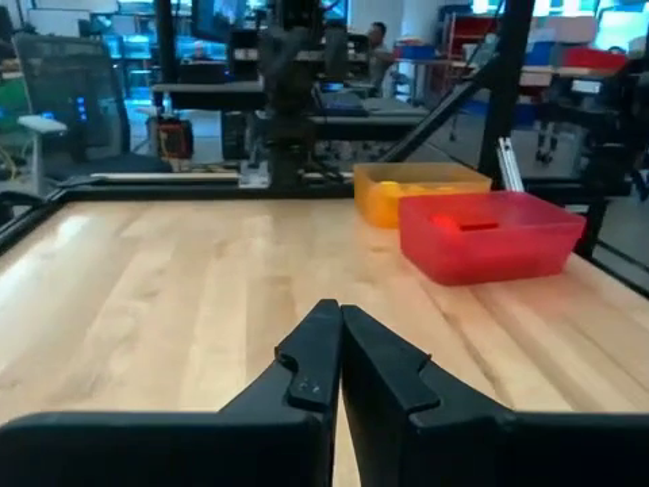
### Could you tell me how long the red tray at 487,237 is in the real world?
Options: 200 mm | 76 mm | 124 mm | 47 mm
200 mm

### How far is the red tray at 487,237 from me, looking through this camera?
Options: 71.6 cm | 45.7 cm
45.7 cm

